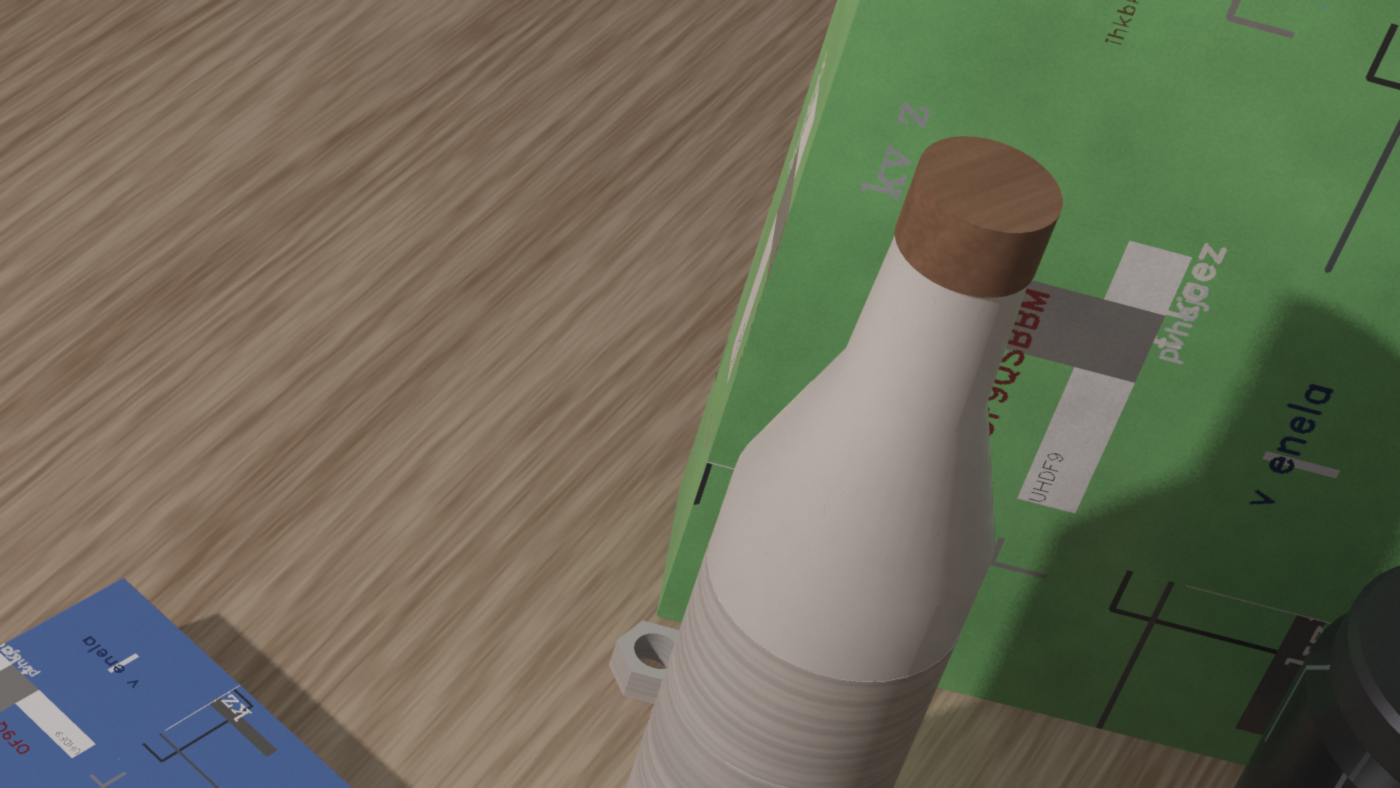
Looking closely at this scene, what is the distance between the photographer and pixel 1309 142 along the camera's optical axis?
0.658 meters

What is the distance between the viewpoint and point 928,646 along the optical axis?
622mm

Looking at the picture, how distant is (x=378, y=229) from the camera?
87.6 cm

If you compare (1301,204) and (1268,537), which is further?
(1268,537)

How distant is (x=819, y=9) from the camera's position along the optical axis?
1.023 metres

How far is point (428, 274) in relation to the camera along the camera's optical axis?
2.841 feet

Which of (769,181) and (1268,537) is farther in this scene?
(769,181)

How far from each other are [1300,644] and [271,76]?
14.85 inches

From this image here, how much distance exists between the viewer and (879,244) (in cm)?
69.1

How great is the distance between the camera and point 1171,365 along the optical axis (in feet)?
2.312

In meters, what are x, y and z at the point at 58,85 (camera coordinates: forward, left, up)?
(0.890, 0.200, 0.096)

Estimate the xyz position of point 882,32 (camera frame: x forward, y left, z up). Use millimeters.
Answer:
(652, -42, 82)

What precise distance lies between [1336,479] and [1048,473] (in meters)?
0.072

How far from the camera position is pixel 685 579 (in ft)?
2.533

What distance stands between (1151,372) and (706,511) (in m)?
0.125

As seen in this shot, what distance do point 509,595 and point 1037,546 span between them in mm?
144

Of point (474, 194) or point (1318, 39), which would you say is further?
point (474, 194)
